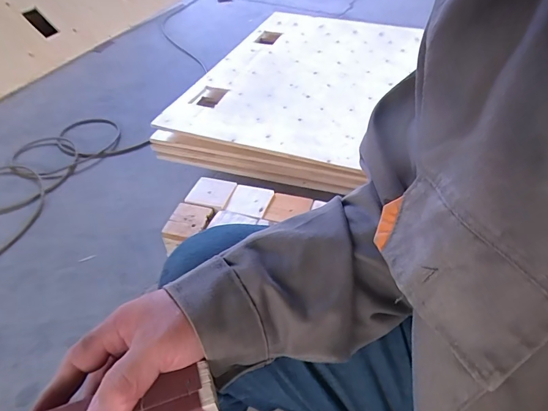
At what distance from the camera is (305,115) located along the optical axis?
3.867ft

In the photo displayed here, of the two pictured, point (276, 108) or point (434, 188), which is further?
point (276, 108)

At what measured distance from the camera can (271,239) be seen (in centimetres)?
32.8

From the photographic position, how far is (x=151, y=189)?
122.0cm

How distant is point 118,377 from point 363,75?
1.377m

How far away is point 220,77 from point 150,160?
39.0 centimetres

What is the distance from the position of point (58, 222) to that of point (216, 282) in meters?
1.008

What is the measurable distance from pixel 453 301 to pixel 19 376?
93.0 cm

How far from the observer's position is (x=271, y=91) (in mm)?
1298

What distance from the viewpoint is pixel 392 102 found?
366mm

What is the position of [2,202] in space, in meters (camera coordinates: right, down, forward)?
(-0.836, -0.010, 1.167)

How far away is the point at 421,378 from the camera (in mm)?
222

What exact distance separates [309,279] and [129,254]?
85.5 centimetres

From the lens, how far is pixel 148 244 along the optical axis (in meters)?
1.066

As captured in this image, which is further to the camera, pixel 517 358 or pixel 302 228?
pixel 302 228

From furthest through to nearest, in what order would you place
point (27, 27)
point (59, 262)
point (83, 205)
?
point (27, 27)
point (83, 205)
point (59, 262)

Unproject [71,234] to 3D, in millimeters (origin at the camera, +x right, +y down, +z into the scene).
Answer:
(-580, 84, 1080)

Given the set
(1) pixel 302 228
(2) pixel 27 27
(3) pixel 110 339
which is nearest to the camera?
(3) pixel 110 339

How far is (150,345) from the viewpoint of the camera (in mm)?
253

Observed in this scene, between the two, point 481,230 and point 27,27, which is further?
point 27,27

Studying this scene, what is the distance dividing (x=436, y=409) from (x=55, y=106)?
1.695 meters

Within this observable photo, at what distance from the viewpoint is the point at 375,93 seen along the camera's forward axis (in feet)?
4.205

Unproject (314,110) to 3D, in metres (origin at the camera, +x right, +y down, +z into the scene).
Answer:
(0.131, -0.309, 1.192)
